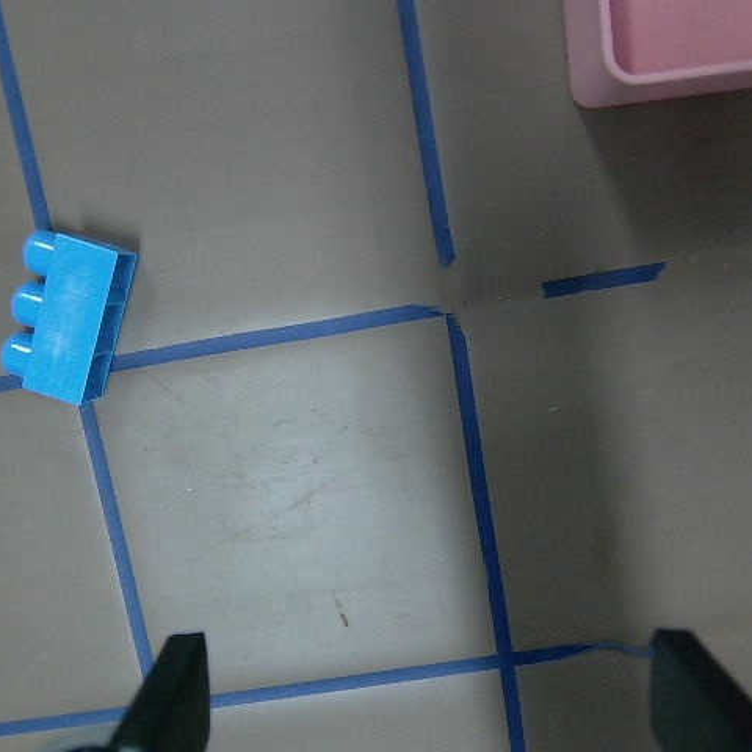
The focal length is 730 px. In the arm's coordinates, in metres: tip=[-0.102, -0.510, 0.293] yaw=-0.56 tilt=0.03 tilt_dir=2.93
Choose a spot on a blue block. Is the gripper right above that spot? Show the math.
Blue block: pixel (75, 309)
Spot straight below the gripper: (412, 412)
Offset right in the picture ~ -0.194 m
Offset up in the picture ~ 0.070 m
Picture right, in the arm's axes = (cos(yaw), sin(yaw)) = (cos(-0.56), sin(-0.56)) = (0.847, -0.531)
Picture up, in the arm's axes = (-sin(yaw), cos(yaw)) = (0.531, 0.847)
Move = offset right * picture right + offset up * picture up = -0.194 * (0.847, -0.531) + 0.070 * (0.531, 0.847) = (-0.127, 0.162) m
Target = tip + move = (-0.102, -0.510) + (-0.127, 0.162) = (-0.229, -0.348) m
Distance to move = sqrt((-0.127)**2 + 0.162**2) = 0.206 m
Lined up (within 0.02 m)? 0.206 >= 0.02, so no
